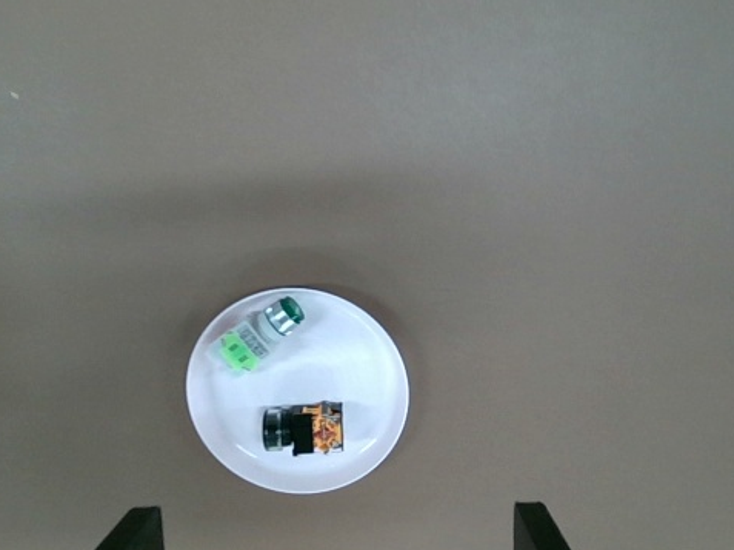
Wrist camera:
In the photo, the green switch seen at [259, 338] is found to the left of the gripper.
The approach-axis offset between the TCP and the orange switch seen at [308, 427] is 31.8 centimetres.
Projected onto the approach axis, the distance from the fingertips to the pink plate seen at [374, 359] comes to 33.5 centimetres.
For the fingers to line up with the orange switch seen at [308, 427], the hand should shift 4.3 centimetres left.
